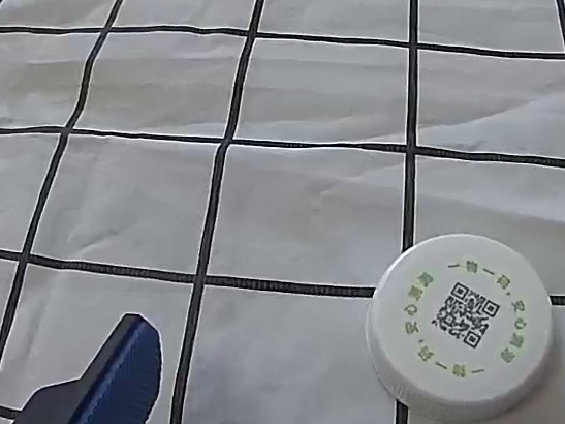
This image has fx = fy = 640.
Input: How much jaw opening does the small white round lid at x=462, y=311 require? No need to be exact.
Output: ~4 centimeters
